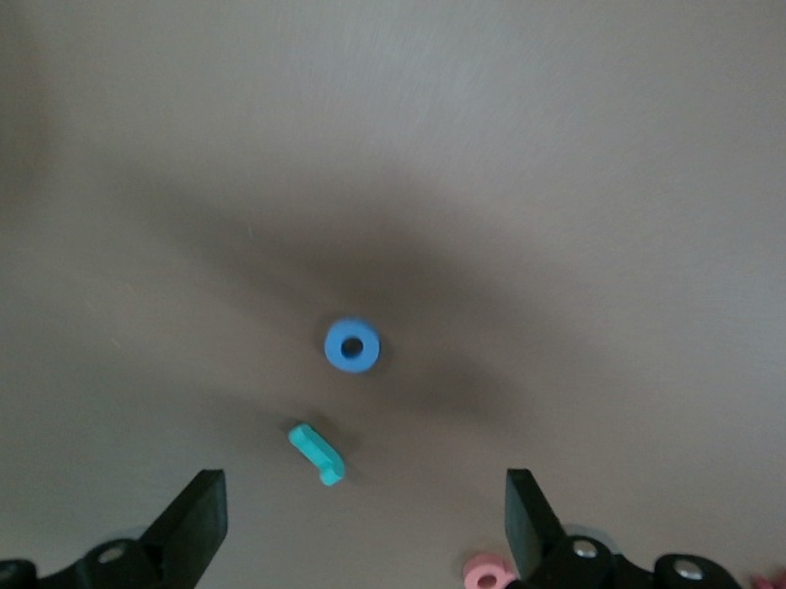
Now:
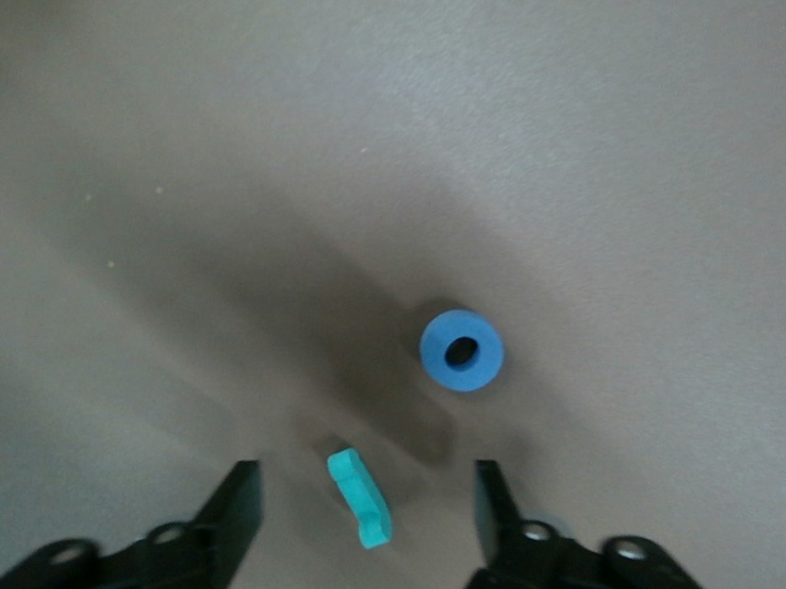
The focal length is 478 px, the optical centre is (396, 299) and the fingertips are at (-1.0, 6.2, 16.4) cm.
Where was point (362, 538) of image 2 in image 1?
[323, 479]
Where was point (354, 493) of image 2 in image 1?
[311, 452]
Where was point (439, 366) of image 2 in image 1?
[339, 359]
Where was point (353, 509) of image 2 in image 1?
[313, 462]
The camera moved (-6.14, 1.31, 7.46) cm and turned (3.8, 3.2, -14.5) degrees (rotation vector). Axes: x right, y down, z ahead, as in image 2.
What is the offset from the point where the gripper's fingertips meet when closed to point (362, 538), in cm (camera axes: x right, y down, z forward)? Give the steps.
Same point in image 1: (323, 479)
Lens distortion: small
Corrected for the turn = (323, 479) rotated by (-3.8, -3.2, 14.5) degrees = (245, 490)
Disparity in x = 245 − 362 = -117 px
Pixels from centre = 245 − 396 = -151 px
Depth = (focal length × move right − pixels from centre × move ahead) ÷ disparity = (478 × (-6.14) − (-151) × 7.46) ÷ (-117) = (-2934.92 − (-1126.46)) ÷ (-117) = -1808.46 ÷ (-117) = 15.5 cm
Right of the camera = (x − centre x) × depth ÷ focal length = (362 − 396) × 15.5 ÷ 478 = -1.1 cm
Down from the camera = (y − centre y) × depth ÷ focal length = (538 − 299) × 15.5 ÷ 478 = 7.8 cm
From the fingertips = (right, down, depth) − fingertips = (-1.1, 7.8, 15.5) − (-1.0, 6.2, 16.4) = (-0.1, 1.6, -0.9) cm
Would the fingertips close on that exact spot? maybe
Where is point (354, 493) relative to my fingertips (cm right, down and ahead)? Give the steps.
Same point in image 1: (311, 452)
Lens distortion: small
Corrected for the turn = (311, 452) rotated by (-3.8, -3.2, 14.5) degrees = (240, 459)
Disparity in x = 240 − 354 = -114 px
Pixels from centre = 240 − 396 = -156 px
Depth = (focal length × move right − pixels from centre × move ahead) ÷ disparity = (478 × (-6.14) − (-156) × 7.46) ÷ (-114) = (-2934.92 − (-1163.76)) ÷ (-114) = -1771.16 ÷ (-114) = 15.5 cm
Right of the camera = (x − centre x) × depth ÷ focal length = (354 − 396) × 15.5 ÷ 478 = -1.4 cm
Down from the camera = (y − centre y) × depth ÷ focal length = (493 − 299) × 15.5 ÷ 478 = 6.3 cm
From the fingertips = (right, down, depth) − fingertips = (-1.4, 6.3, 15.5) − (-1.0, 6.2, 16.4) = (-0.4, 0.1, -0.9) cm
Would the fingertips close on that exact spot? yes
